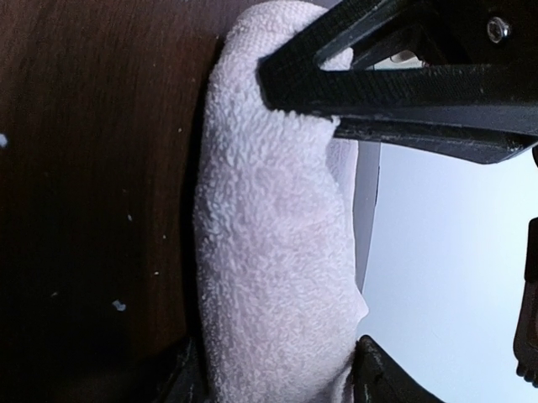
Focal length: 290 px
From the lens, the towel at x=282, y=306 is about three inches away.
